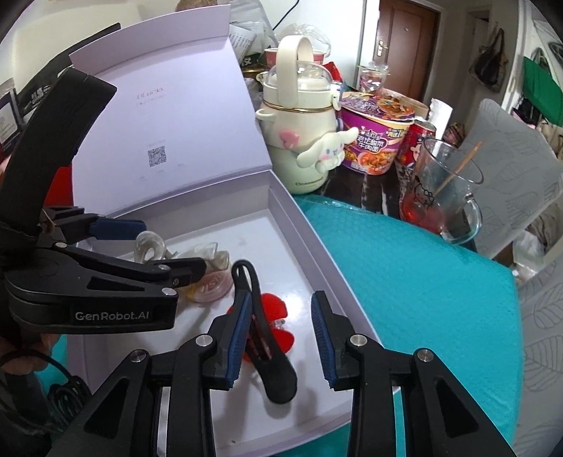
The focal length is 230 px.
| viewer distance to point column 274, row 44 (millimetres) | 378 |
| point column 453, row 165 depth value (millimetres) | 220 |
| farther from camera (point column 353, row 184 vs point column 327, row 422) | point column 353, row 184 |
